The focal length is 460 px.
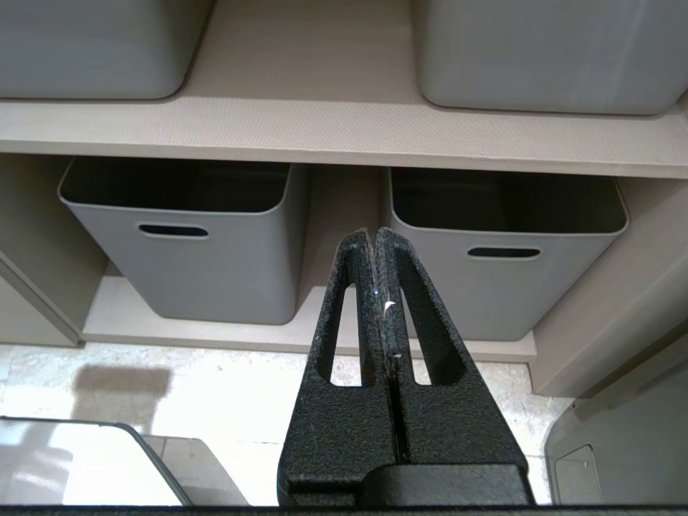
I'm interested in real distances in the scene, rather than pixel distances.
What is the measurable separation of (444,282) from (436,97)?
0.237 metres

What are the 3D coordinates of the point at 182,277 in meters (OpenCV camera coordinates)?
(-0.212, 0.025, 0.601)

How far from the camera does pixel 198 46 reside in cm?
46.1

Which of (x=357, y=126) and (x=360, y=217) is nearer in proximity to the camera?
(x=357, y=126)

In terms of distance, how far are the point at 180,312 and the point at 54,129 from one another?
0.363 meters

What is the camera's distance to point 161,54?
37.4 cm

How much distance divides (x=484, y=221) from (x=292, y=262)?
13.52 inches

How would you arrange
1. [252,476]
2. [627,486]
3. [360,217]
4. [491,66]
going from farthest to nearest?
[360,217], [252,476], [627,486], [491,66]

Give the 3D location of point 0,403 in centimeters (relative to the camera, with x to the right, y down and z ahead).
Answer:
(-51.6, 21.9, 67.9)

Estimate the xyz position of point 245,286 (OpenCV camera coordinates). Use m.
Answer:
(-0.132, 0.037, 0.616)

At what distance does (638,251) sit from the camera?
0.472 metres

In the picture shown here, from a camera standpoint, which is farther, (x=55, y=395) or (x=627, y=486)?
(x=55, y=395)

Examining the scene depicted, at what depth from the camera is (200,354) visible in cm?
73.5

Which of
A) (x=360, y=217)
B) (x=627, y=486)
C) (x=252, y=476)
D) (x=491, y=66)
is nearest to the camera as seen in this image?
(x=491, y=66)

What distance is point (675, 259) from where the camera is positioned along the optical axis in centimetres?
42.4

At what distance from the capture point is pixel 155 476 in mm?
430

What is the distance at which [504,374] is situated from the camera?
0.743 metres

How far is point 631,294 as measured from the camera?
1.593 feet

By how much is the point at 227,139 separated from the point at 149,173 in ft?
1.031

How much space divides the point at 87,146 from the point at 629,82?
44.9 centimetres

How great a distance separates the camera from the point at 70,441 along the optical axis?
0.431 m

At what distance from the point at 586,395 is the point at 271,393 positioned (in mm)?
477

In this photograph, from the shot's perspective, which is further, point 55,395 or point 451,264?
point 55,395
